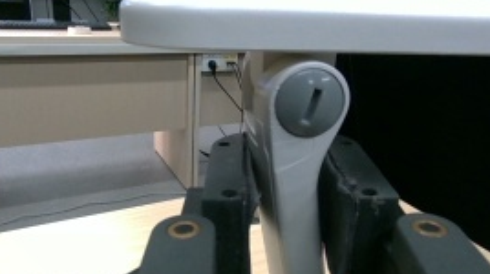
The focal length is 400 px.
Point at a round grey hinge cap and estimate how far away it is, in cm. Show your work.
Location: (311, 94)
Opposite edges: (275, 103), (344, 103)
Size in pixels = 344 - 275 = 69 px
Real size: about 1.4 cm
Distance from the camera = focal length * real size / size in pixels = 400 * 1.4 / 69 = 8.1 cm
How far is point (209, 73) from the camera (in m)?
1.776
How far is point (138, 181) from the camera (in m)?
2.023
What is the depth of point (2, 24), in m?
1.571
